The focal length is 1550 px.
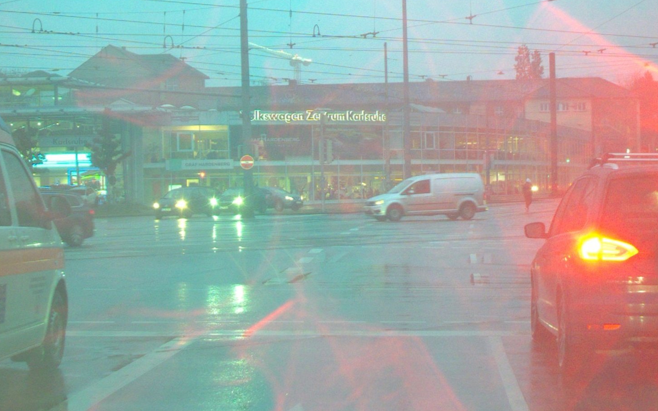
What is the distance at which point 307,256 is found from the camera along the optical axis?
222ft

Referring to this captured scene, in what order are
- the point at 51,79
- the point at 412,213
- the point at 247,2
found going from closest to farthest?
1. the point at 51,79
2. the point at 412,213
3. the point at 247,2

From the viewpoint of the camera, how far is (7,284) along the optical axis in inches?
422

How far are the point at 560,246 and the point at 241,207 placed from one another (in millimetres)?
56085

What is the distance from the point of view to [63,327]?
12.6 m

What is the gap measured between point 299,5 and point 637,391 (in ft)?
186

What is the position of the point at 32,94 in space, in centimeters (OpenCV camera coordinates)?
(-376, -140, 1968)

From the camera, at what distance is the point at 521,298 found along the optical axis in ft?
38.9

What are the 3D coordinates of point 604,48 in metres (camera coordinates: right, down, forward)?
(3.59, -2.03, 20.17)

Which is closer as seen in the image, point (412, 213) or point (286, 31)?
point (412, 213)

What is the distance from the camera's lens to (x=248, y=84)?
67373mm

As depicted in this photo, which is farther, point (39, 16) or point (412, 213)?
point (412, 213)

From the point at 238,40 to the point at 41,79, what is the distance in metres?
47.8

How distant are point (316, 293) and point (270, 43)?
11.0m

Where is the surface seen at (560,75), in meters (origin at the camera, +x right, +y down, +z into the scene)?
(3.02, -1.69, 20.22)

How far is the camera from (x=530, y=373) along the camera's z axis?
11838mm

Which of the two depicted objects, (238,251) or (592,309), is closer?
(592,309)

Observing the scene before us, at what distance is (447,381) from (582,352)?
1068 millimetres

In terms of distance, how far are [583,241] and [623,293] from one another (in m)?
0.51

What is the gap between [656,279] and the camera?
11.7 m

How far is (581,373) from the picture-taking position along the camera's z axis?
1184cm

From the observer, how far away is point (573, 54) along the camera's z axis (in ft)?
66.8

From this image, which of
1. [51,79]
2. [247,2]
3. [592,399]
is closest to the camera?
[592,399]
